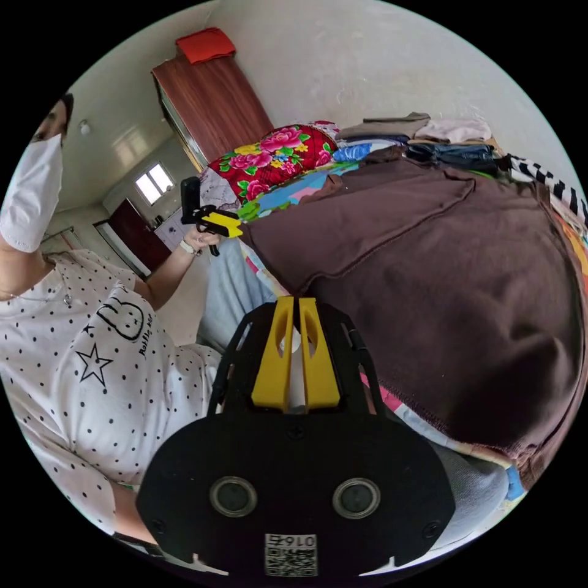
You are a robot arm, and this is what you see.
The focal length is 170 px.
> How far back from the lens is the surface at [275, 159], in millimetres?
934 mm
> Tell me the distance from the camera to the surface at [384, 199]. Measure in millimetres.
341 mm
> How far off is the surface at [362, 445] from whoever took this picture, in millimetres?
40 mm
